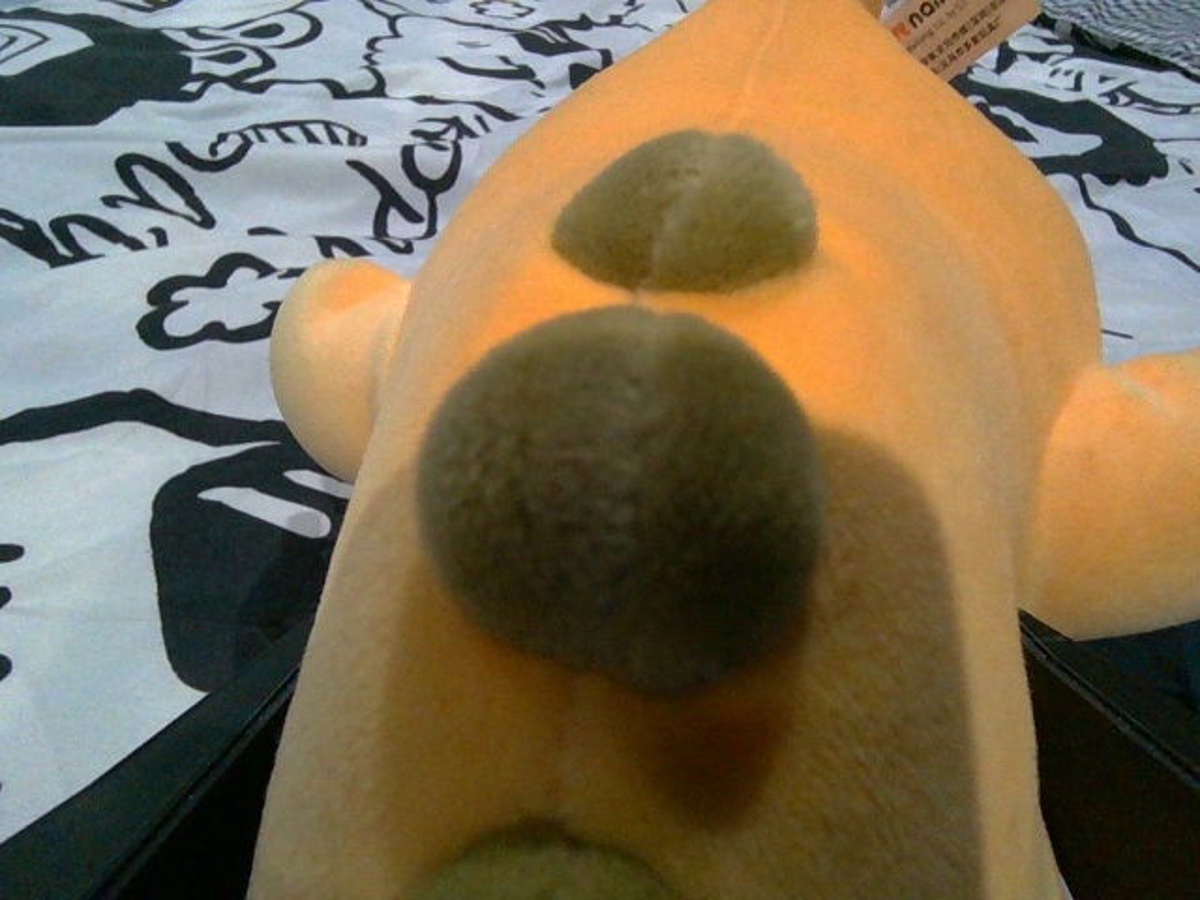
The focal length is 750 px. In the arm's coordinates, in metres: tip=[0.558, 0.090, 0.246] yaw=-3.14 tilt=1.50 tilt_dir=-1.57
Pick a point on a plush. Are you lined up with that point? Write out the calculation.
Plush: pixel (647, 825)
Spot straight below the gripper: (659, 626)
Gap right in the image ≈ -0.004 m
Gap up in the image ≈ -0.039 m
Image right, in the arm's axes = (cos(yaw), sin(yaw)) = (cos(-3.14), sin(-3.14)) = (-1.000, -0.002)
Image up, in the arm's axes = (-sin(yaw), cos(yaw)) = (0.002, -1.000)
Move = gap right · image right + gap up · image up = -0.004 · (-1.000, -0.002) + (-0.039) · (0.002, -1.000) = (0.004, 0.039) m
Goal = tip + move = (0.558, 0.090) + (0.004, 0.039) = (0.562, 0.129) m
Length of the move = √(0.004² + 0.039²) = 0.039 m
Lined up (within 0.02 m)? 0.039 ≥ 0.02, so no
